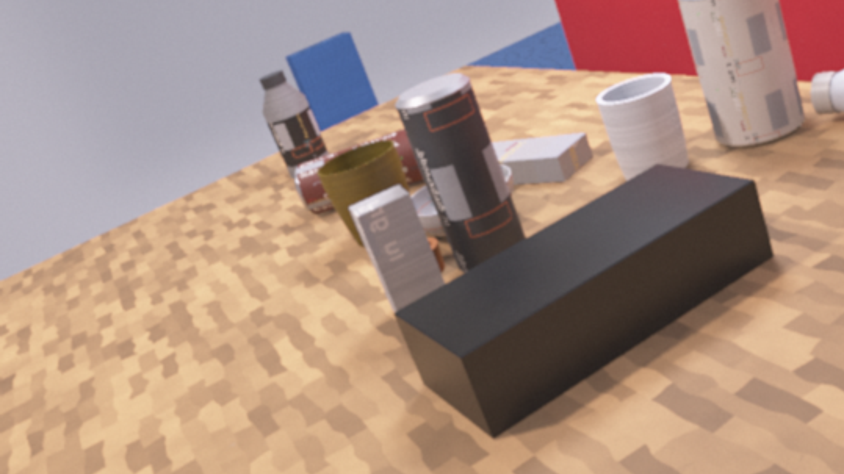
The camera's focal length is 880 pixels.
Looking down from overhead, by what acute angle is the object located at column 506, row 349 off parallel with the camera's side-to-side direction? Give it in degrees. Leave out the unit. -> 26
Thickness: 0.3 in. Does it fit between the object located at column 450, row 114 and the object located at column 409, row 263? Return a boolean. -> true
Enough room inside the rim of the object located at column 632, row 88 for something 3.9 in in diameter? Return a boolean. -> false
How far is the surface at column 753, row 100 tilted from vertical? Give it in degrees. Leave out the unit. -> 0
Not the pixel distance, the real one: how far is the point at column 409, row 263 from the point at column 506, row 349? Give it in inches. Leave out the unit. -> 6.6
